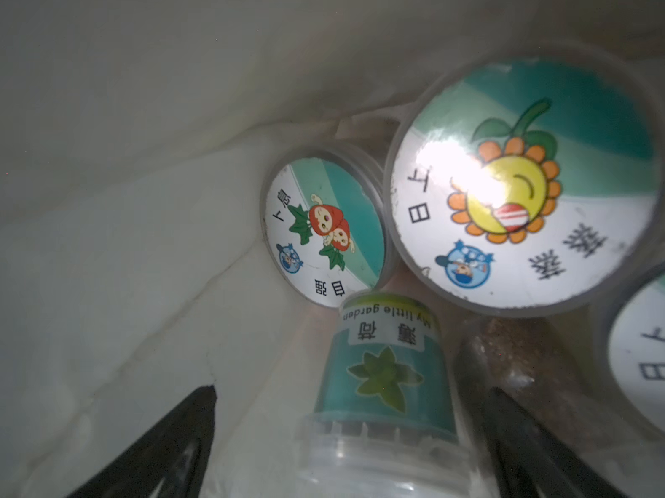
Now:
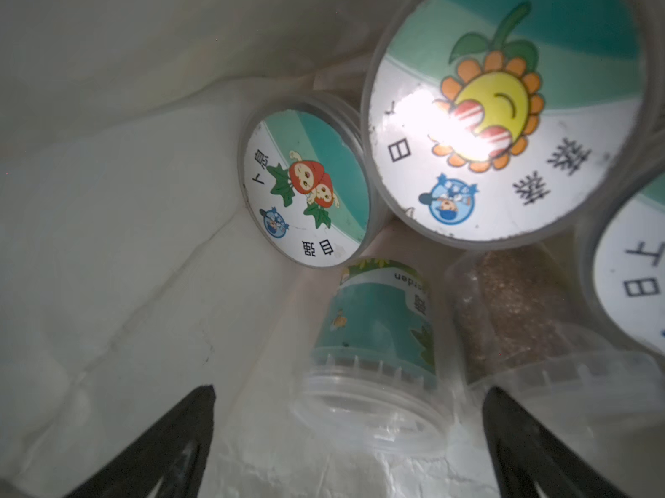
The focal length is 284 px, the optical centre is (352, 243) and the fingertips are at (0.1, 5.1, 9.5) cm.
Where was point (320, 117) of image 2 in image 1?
[344, 168]
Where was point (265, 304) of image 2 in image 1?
[273, 338]
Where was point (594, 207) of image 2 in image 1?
[609, 290]
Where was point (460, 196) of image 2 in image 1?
[476, 263]
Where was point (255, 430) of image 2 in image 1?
[249, 470]
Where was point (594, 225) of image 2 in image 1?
[609, 306]
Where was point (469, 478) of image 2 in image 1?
out of view
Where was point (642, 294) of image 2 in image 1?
[658, 379]
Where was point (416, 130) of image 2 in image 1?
[437, 197]
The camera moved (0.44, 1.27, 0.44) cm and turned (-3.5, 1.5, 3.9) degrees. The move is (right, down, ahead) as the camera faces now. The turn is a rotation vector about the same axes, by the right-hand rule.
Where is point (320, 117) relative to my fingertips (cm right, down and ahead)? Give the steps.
In image 1: (344, 168)
Lens distortion: small, but non-square pixels can throw off triangulation
Estimated depth: about 12.1 cm
Right of the camera: about -1.3 cm
Down from the camera: about -5.0 cm
Offset = (right, down, depth) - fingertips = (-1.3, -5.0, 12.1) - (0.1, 5.1, 9.5) = (-1.4, -10.1, 2.6) cm
Between the fingers? no
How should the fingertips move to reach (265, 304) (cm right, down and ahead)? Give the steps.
In image 1: (273, 338)
Lens distortion: small, but non-square pixels can throw off triangulation
Estimated depth: about 16.1 cm
Right of the camera: about -4.9 cm
Down from the camera: about 3.2 cm
Offset = (right, down, depth) - fingertips = (-4.9, 3.2, 16.1) - (0.1, 5.1, 9.5) = (-5.0, -1.9, 6.6) cm
Between the fingers? no
